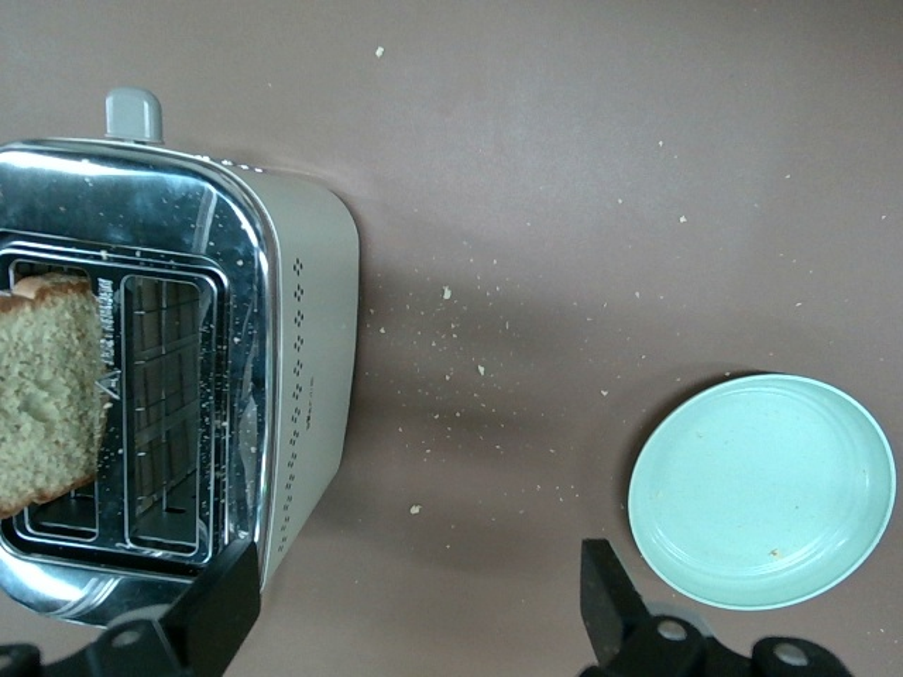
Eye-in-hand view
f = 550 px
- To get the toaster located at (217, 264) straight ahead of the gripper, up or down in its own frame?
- In the gripper frame, pointing straight at the toaster located at (217, 264) requires the gripper to move up.
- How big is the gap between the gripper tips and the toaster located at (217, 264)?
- The fingertips are 15.4cm from the toaster located at (217, 264).
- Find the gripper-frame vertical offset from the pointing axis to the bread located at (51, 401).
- In the gripper's frame, the vertical correction needed to align with the bread located at (51, 401) is 2.8cm up.
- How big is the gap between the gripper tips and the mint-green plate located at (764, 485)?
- The fingertips are 37.8cm from the mint-green plate located at (764, 485).
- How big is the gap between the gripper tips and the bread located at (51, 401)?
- The fingertips are 20.4cm from the bread located at (51, 401).
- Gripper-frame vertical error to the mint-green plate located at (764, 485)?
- For the arm to point straight at the mint-green plate located at (764, 485), its up/down shift in the tool frame is 7.5cm down.
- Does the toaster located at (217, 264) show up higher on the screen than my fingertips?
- Yes.
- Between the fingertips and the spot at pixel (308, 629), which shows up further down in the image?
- In the image, the spot at pixel (308, 629) appears further down.
